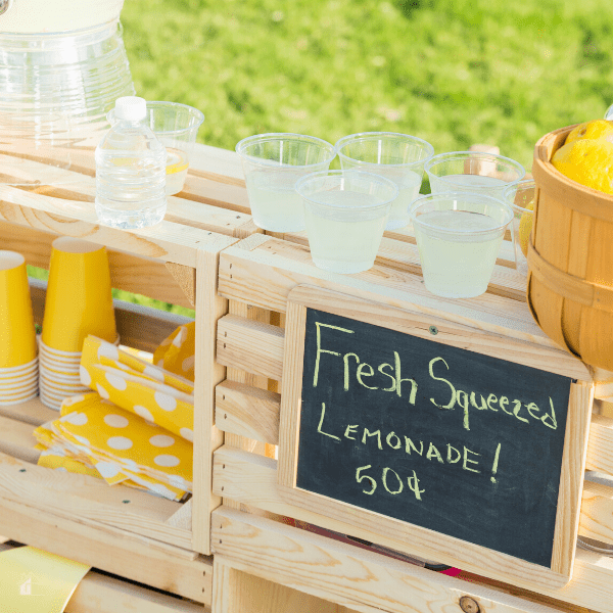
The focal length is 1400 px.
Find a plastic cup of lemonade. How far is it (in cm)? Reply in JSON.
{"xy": [459, 240], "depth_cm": 103.0}
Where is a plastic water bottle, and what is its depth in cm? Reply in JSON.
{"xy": [131, 170], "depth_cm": 116.7}
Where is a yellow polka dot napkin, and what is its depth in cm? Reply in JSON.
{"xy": [116, 445], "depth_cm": 133.4}
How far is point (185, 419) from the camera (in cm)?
131.5
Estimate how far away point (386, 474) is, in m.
1.12
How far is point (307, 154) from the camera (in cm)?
118.3
